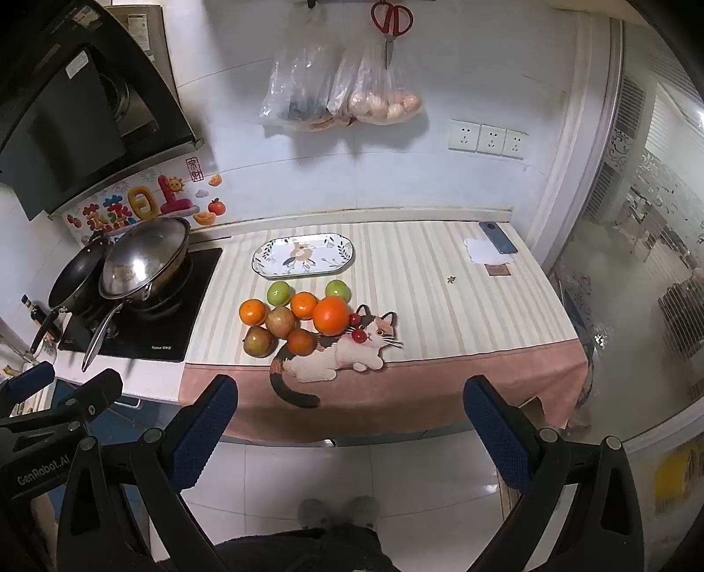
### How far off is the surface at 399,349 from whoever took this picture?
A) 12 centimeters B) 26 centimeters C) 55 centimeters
C

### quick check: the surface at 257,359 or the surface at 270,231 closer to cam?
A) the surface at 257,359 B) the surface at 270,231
A

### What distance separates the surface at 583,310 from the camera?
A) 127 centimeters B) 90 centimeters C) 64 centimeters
C

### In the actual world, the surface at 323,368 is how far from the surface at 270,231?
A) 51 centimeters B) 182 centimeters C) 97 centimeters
A

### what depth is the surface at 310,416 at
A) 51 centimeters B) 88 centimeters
A

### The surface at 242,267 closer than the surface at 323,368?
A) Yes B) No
B

